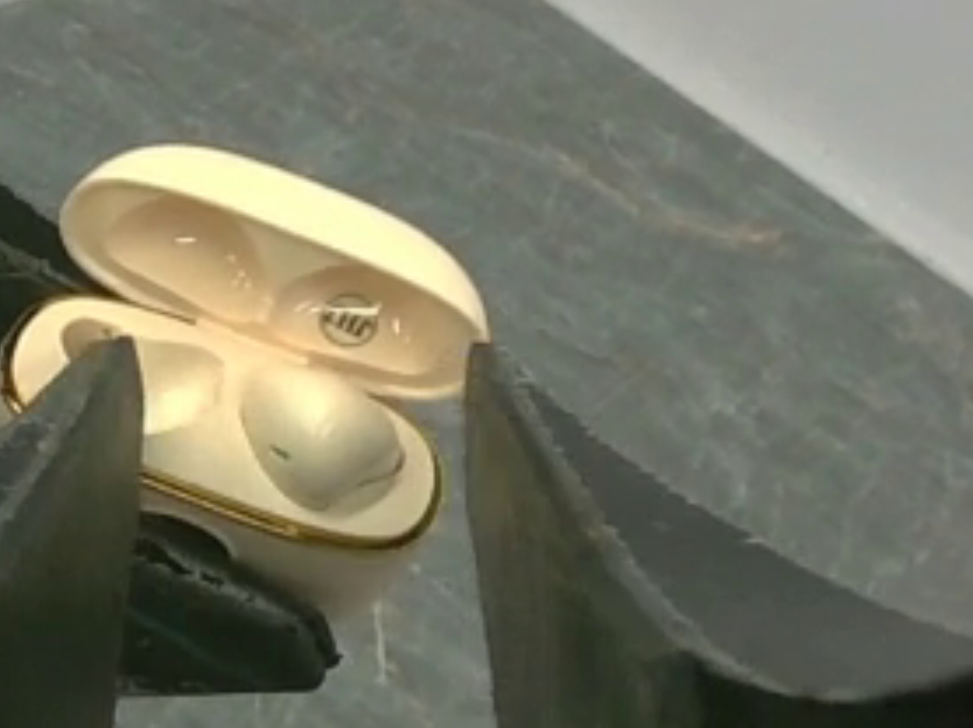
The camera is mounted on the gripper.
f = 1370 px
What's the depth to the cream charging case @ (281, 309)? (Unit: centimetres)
16.4
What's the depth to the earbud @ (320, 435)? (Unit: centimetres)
15.5
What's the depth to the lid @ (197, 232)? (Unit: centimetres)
16.1
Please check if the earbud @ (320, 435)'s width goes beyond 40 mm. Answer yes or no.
no
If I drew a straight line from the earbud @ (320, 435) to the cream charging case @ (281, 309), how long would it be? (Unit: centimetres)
1.7
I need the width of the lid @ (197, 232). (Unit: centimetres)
2.0
